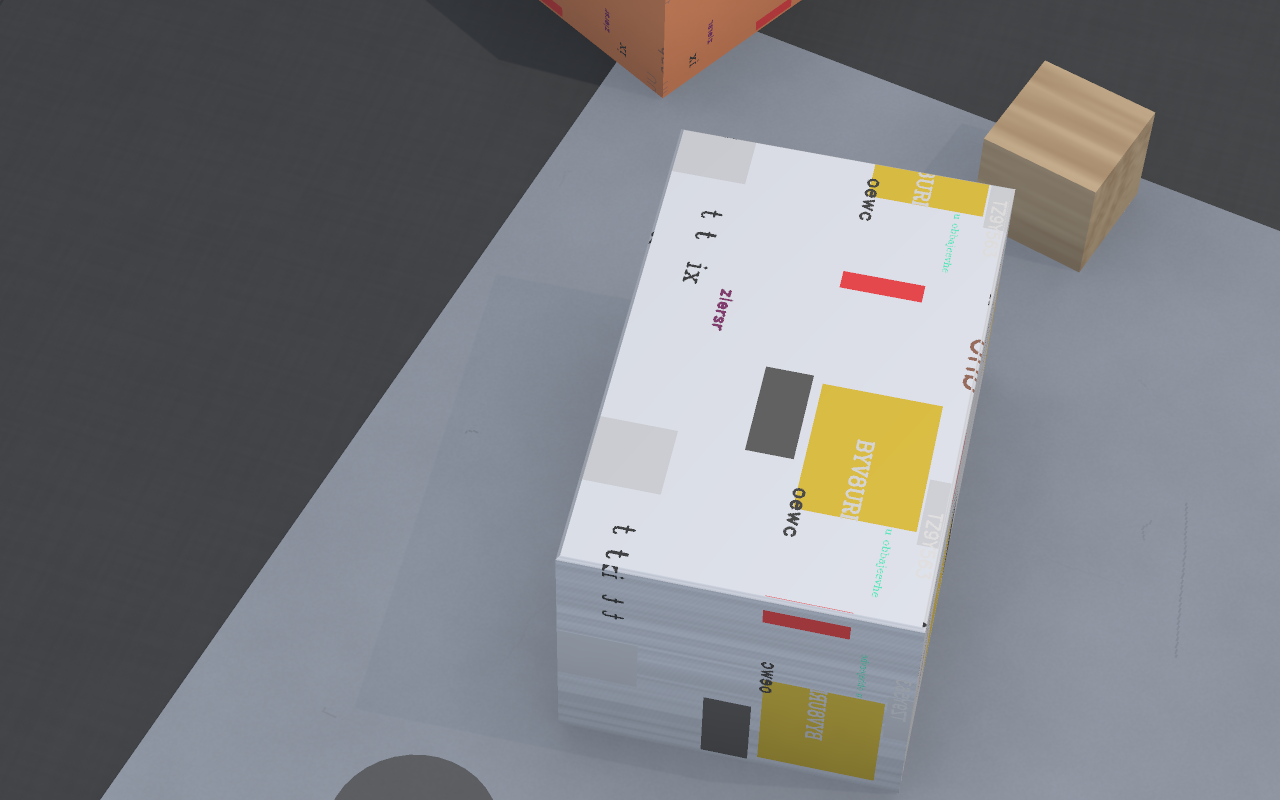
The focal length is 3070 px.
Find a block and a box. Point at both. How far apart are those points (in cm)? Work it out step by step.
Block: pixel (1066, 162), depth ≈ 74.2 cm
Box: pixel (780, 460), depth ≈ 64.4 cm
Gap in the image plane ≈ 10.2 cm
Depth gap = 74.2 - 64.4 = 9.8 cm
Straight-line distance = sqrt(gap in the image plane^2 + depth gap^2) = sqrt(10.2^2 + 9.8^2) = 14.1 cm
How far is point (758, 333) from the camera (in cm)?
66.4
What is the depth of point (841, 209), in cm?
68.4
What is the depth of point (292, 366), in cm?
74.2
